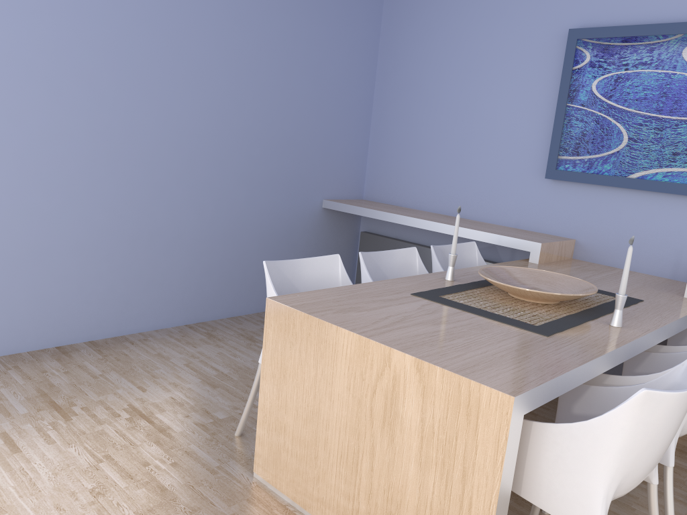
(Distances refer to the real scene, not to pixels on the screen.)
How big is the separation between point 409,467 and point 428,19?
3.57m

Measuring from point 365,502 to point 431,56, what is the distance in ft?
11.2

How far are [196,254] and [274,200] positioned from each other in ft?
2.33

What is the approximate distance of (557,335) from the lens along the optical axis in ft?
6.72

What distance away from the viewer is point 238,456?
2429 millimetres

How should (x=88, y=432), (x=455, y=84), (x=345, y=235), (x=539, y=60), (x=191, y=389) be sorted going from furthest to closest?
(x=345, y=235) → (x=455, y=84) → (x=539, y=60) → (x=191, y=389) → (x=88, y=432)

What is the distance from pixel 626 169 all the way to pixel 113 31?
2.98m

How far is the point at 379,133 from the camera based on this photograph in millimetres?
4783

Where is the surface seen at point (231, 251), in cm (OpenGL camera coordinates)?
(-78, 4, -411)

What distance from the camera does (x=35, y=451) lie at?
7.62 ft

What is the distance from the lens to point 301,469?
2.09 meters

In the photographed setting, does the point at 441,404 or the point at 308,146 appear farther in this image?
the point at 308,146

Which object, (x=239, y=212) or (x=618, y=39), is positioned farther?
(x=239, y=212)

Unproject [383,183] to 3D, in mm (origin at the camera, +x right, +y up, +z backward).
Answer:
(322, 597, -4792)

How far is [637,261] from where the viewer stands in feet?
11.4

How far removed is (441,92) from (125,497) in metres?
3.38

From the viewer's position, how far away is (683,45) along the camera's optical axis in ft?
10.4

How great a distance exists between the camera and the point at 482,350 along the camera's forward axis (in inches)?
71.6

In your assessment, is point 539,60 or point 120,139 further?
point 539,60

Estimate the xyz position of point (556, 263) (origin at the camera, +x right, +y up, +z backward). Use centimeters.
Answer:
(125, -4, -349)

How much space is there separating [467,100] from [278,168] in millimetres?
1426

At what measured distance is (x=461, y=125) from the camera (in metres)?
4.24

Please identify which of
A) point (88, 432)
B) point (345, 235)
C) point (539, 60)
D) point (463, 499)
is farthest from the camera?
point (345, 235)
